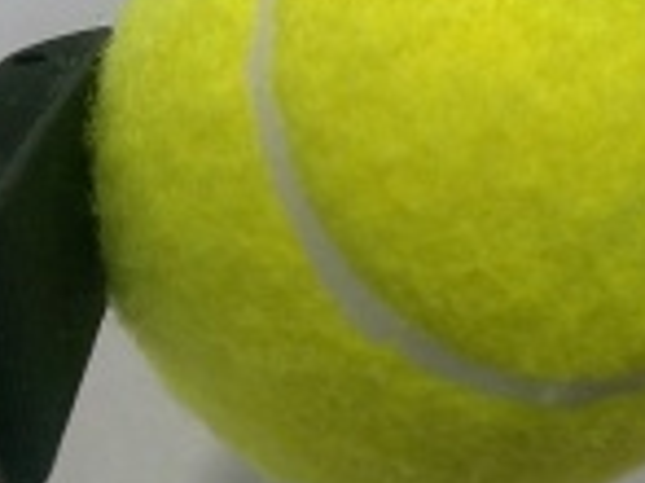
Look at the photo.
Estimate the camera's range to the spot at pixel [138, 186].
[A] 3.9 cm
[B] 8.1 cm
B
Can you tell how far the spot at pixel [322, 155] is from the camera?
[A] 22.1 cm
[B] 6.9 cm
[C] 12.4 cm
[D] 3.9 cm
B
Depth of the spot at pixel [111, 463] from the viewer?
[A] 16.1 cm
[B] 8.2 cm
A
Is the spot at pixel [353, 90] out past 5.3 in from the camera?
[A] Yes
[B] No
B
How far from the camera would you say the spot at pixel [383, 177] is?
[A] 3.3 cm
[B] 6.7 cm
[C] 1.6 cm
B
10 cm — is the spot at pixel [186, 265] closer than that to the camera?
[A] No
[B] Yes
B
